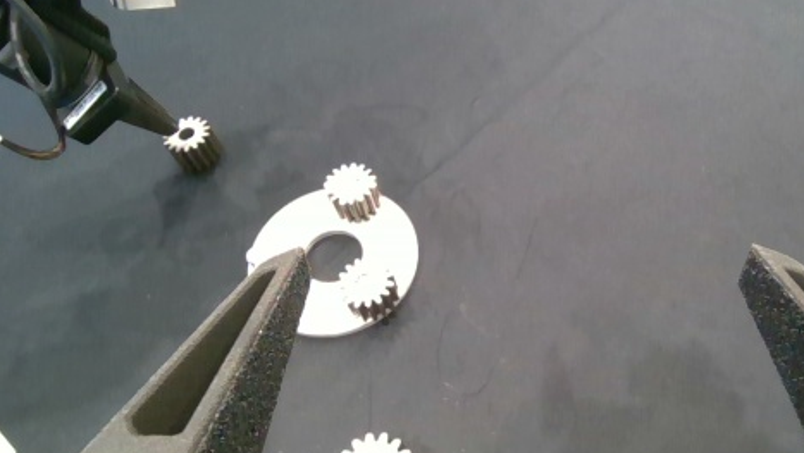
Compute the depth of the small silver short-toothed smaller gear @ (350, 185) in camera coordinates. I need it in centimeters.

45.5cm, roughly.

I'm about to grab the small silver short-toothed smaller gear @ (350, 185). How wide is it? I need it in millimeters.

About 39mm, judging by the image.

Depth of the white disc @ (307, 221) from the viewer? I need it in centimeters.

Roughly 47.6cm.

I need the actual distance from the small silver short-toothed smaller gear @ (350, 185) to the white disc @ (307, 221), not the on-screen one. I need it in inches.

About 2.1in.

